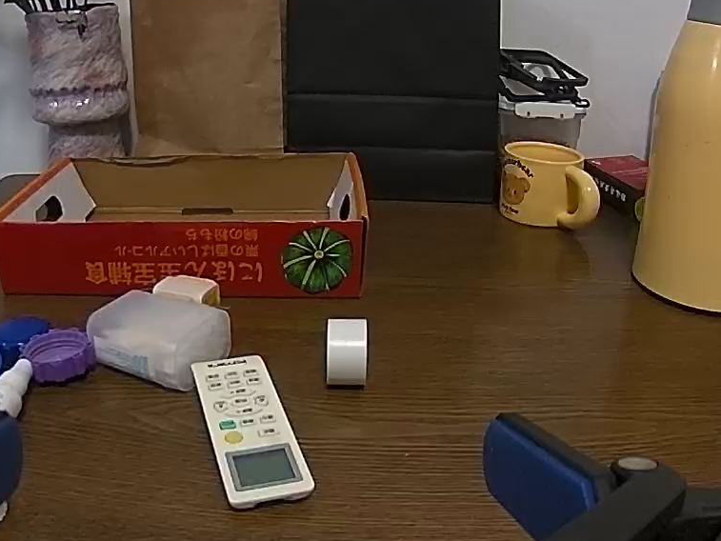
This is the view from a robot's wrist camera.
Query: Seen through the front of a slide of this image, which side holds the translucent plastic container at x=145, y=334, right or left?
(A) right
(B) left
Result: B
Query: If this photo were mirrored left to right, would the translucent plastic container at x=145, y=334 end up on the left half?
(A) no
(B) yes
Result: A
